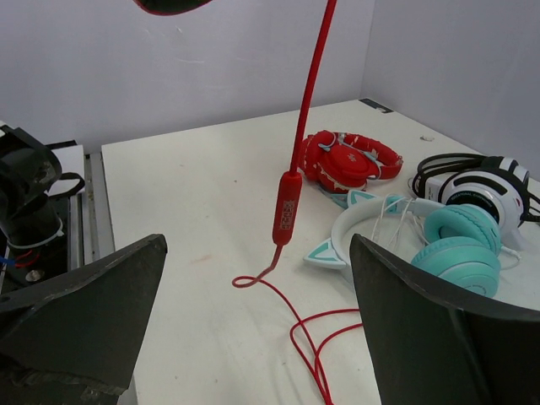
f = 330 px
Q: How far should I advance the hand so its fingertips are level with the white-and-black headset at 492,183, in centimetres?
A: Estimated 20.3 cm.
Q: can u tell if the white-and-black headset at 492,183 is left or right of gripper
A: I'd say right.
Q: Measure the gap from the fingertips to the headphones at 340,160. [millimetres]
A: It's 400 mm.
